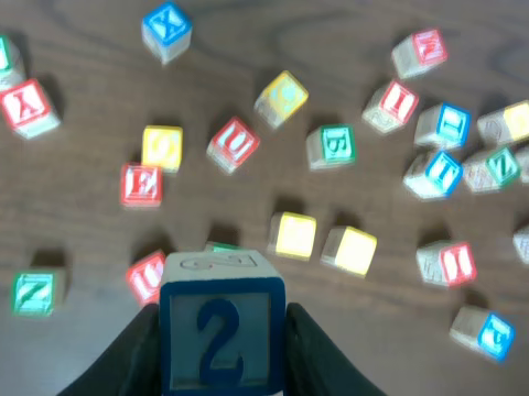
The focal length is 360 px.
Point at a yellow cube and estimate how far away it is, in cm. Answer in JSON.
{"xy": [161, 136], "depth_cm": 27.9}
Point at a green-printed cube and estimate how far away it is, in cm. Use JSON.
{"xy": [501, 163], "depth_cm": 32.1}
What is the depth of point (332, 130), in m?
0.300
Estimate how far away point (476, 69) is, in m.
0.363
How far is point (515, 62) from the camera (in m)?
0.371
